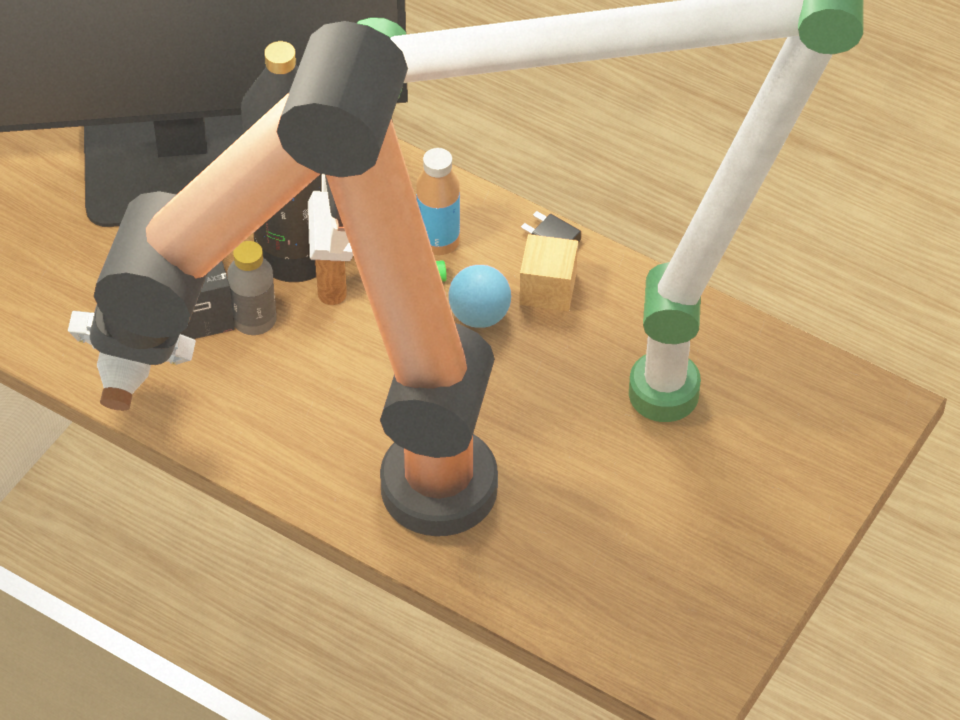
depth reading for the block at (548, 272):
286 centimetres
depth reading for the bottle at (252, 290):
281 centimetres
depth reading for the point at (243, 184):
235 centimetres
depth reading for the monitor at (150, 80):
290 centimetres
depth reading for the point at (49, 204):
299 centimetres
